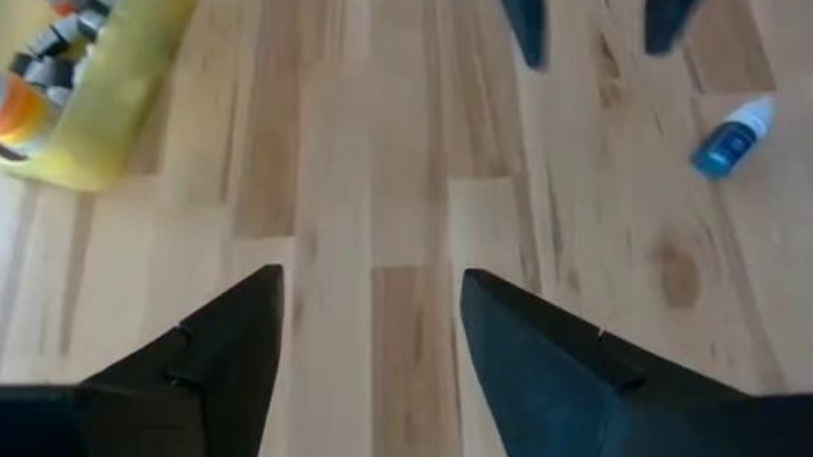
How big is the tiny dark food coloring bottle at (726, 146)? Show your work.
True span ≈ 5.2 cm
Edges: (702, 173), (770, 98)
Apparent span = √((770 − 702)² + (173 − 98)²) = 101 px
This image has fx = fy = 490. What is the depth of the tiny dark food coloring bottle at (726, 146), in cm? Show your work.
Distance = focal length × true span / apparent span = 490 × 5.2 / 101 = 25.2 cm
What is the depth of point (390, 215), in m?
0.278
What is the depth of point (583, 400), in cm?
6.4
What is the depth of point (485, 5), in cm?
31.3
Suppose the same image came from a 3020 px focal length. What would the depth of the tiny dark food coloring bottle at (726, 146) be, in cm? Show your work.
Distance = focal length × true span / apparent span = 3020 × 5.2 / 101 = 155.5 cm
